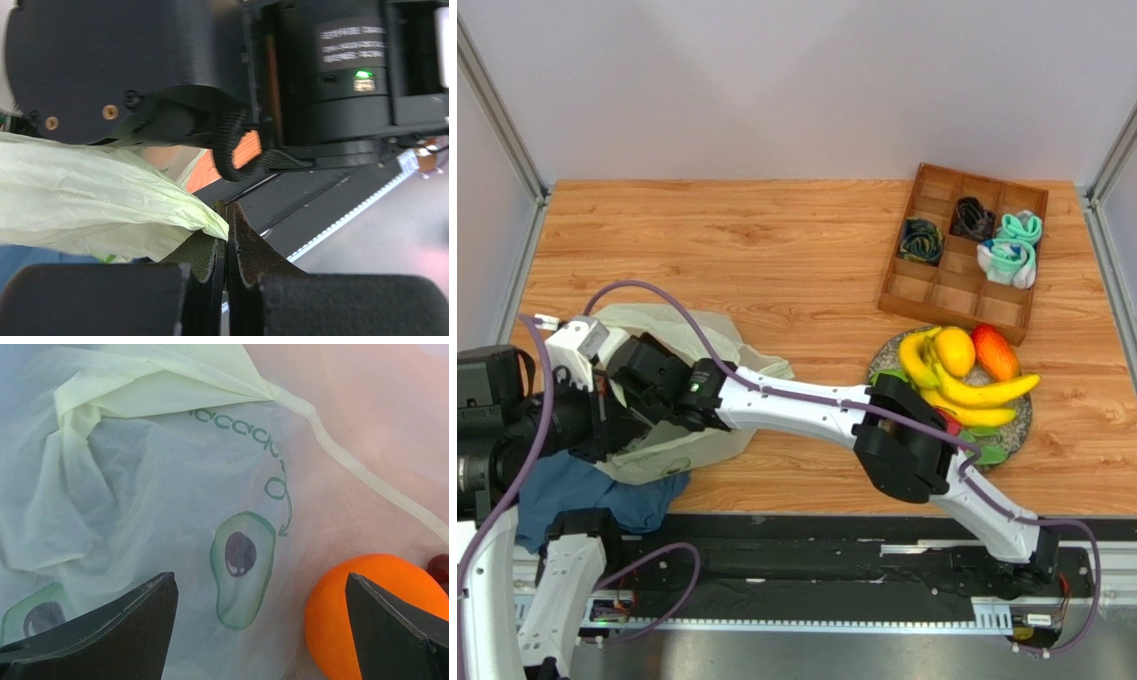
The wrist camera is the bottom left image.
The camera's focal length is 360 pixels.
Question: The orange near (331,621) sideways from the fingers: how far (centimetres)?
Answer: Approximately 3.5 cm right.

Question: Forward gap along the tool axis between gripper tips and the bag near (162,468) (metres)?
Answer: Looks like 0.063 m.

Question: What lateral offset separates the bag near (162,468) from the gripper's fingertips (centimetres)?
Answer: Should be 5.1 cm left.

